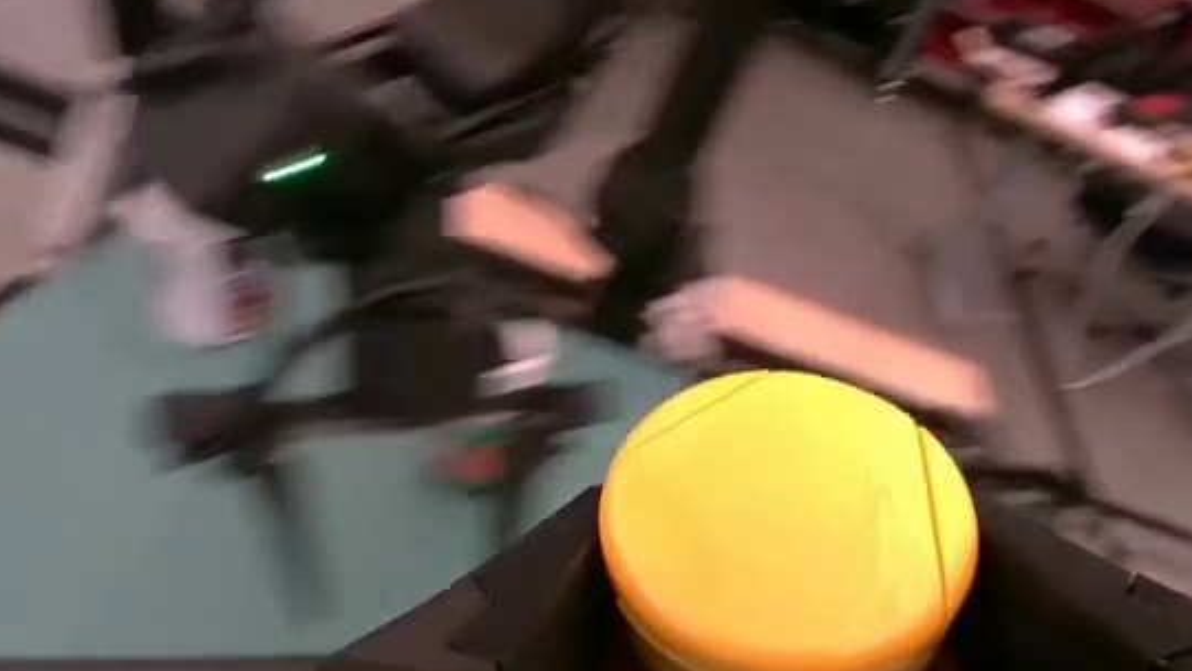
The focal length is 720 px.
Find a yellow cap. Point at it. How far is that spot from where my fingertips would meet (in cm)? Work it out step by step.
Where the fingertips would meet: at (768, 514), depth ≈ 10.9 cm
Yellow cap: at (789, 522), depth ≈ 8.4 cm
Forward = object depth − fingertip depth = 8.4 − 10.9 = -2.5 cm
Right of the fingertips ≈ 0.0 cm
Down from the fingertips ≈ -0.3 cm
Straight-line distance = √(forward² + right² + down²) = √((-2.5)² + 0.0² + (-0.3)²) = 2.5 cm
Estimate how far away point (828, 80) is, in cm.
392.6
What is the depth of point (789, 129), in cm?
331.3
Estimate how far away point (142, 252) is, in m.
0.50
